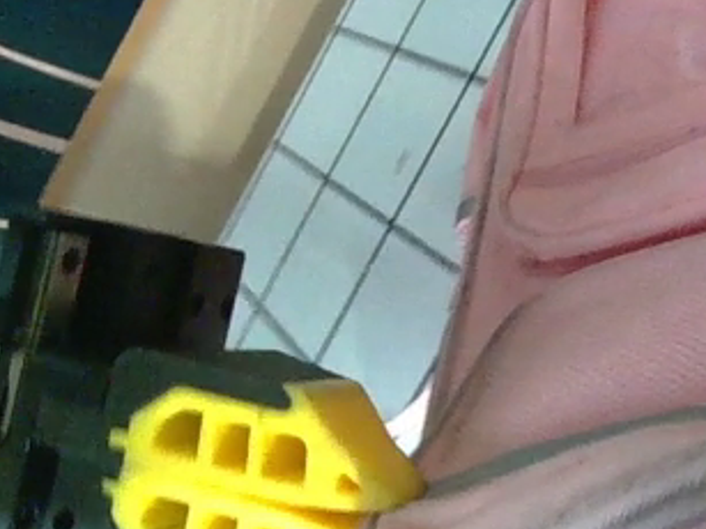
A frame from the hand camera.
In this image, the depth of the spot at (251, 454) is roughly 20.3 centimetres.
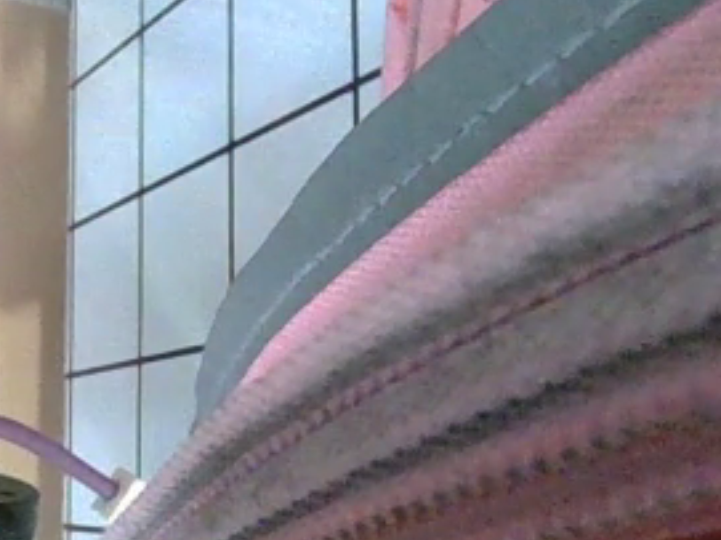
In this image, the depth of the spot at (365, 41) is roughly 46.4 centimetres.
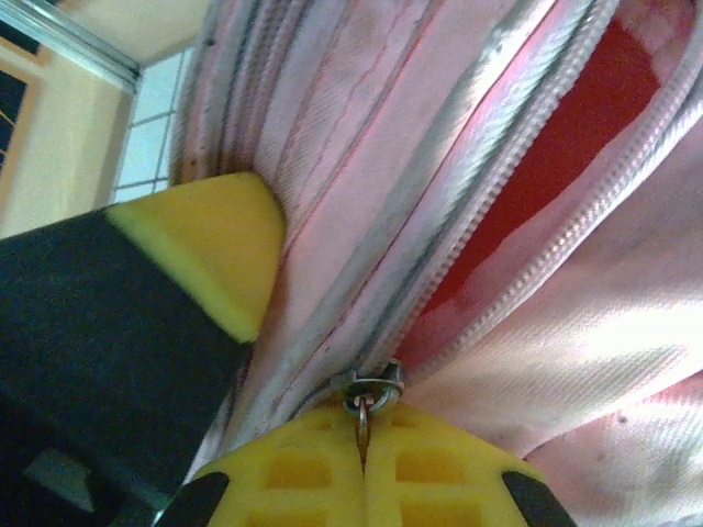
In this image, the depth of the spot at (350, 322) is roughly 8.0 centimetres.
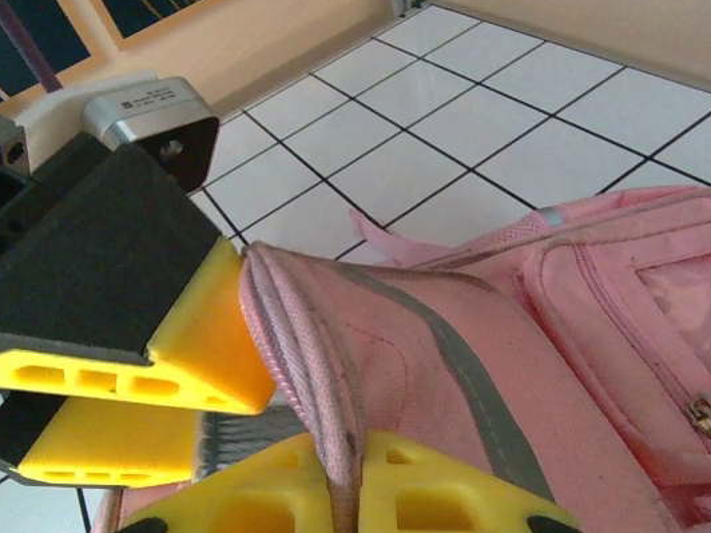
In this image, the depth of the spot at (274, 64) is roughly 73.0 centimetres.
